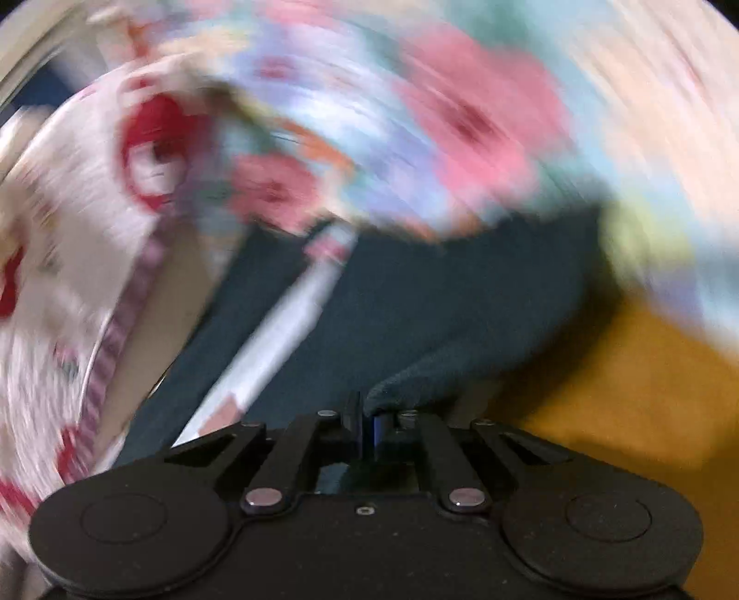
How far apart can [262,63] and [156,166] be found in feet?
0.777

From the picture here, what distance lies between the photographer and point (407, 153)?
13.14 inches

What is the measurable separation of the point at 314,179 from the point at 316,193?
24 mm

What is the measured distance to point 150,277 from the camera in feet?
1.664

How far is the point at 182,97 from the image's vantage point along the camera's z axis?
424mm

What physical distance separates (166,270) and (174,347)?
148 mm

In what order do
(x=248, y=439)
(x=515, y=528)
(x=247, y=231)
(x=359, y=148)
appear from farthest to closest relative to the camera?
(x=247, y=231) → (x=359, y=148) → (x=248, y=439) → (x=515, y=528)

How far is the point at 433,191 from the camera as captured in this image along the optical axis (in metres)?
0.319

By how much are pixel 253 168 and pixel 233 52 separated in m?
0.212

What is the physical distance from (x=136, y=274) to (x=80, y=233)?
0.144 meters

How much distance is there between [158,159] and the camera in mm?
444

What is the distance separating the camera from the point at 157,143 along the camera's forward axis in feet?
1.419

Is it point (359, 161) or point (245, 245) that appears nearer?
point (359, 161)

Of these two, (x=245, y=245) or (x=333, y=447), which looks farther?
(x=245, y=245)

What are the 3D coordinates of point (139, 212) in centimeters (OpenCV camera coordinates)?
(-38.2, -17.2, 46.6)

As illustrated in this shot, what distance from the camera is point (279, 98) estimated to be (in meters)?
0.426

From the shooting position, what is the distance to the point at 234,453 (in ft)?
0.231

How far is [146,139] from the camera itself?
1.393 ft

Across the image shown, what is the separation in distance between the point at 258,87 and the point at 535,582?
0.589 meters

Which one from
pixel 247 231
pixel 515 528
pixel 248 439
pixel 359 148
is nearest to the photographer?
pixel 515 528

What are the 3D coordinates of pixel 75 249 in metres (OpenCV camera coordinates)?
(-0.516, -0.117, 0.435)

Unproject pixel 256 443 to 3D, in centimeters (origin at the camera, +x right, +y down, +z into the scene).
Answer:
(-2.8, 3.3, 8.0)

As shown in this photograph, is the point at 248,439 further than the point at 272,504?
Yes
